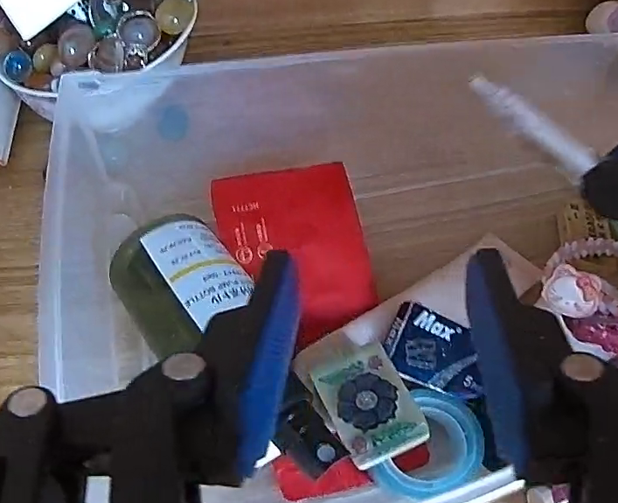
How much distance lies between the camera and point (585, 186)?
0.16m

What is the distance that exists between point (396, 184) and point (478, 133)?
0.05 m

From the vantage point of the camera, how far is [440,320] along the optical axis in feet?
0.62

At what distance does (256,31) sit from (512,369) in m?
0.29

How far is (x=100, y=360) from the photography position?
6.27 inches

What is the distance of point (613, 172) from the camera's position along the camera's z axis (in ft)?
0.48

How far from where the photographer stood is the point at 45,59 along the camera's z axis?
0.21m

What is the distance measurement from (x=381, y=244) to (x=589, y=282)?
9.1cm

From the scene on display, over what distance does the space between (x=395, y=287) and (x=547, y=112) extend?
0.12 metres

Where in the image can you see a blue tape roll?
(437, 440)

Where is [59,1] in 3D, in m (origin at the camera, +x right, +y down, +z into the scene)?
(-0.113, -0.100, 0.198)

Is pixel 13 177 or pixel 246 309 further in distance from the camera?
pixel 13 177

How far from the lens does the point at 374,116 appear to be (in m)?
0.22

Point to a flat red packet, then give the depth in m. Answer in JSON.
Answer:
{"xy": [297, 230], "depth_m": 0.206}

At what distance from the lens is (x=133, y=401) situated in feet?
0.26

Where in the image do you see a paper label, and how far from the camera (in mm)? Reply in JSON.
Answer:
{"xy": [166, 274], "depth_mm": 160}

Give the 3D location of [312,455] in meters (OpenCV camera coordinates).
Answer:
(-0.001, 0.057, 0.143)

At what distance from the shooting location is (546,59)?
21.4 centimetres

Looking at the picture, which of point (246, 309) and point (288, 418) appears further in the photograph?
point (288, 418)

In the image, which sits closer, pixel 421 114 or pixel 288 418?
pixel 288 418
